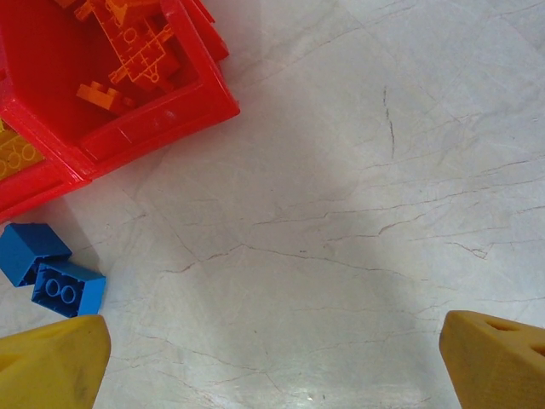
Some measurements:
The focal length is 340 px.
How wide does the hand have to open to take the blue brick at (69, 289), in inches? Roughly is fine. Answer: Maybe 2in.
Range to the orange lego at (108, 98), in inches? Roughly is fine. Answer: 9in, roughly.
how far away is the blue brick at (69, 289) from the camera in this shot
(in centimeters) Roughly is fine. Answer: 25cm from the camera.
